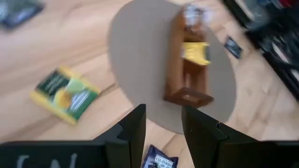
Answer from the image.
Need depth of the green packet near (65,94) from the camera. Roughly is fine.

I'd say 230 millimeters.

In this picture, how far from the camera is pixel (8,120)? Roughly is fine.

That's 193 millimeters.

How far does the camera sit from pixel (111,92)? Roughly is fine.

Pixel (111,92) sits about 267 millimeters away.

